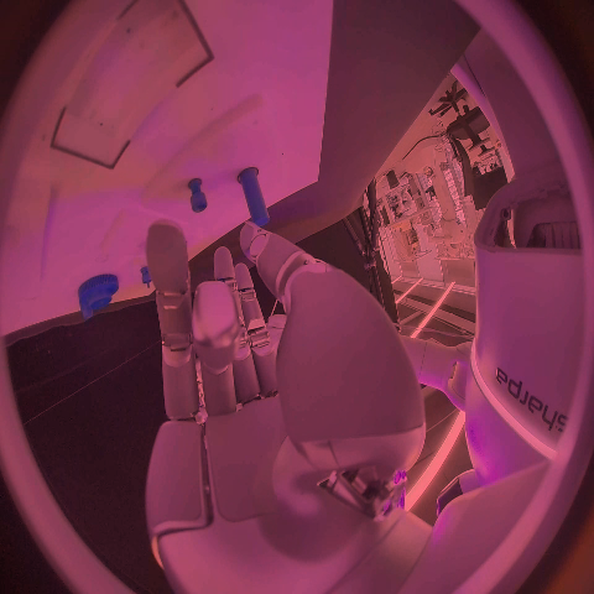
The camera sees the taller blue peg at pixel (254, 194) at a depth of 13 centimeters.
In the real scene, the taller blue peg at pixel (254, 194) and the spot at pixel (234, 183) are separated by 3 centimeters, point to point.
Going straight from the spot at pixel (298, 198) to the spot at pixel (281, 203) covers 3 centimeters.
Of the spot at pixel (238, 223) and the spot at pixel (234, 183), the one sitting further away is the spot at pixel (238, 223).
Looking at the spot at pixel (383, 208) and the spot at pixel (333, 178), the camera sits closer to the spot at pixel (333, 178).
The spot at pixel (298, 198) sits 26 centimeters from the camera.
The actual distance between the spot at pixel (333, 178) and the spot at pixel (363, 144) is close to 7 centimeters.
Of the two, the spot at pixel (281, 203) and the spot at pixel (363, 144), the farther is the spot at pixel (281, 203).
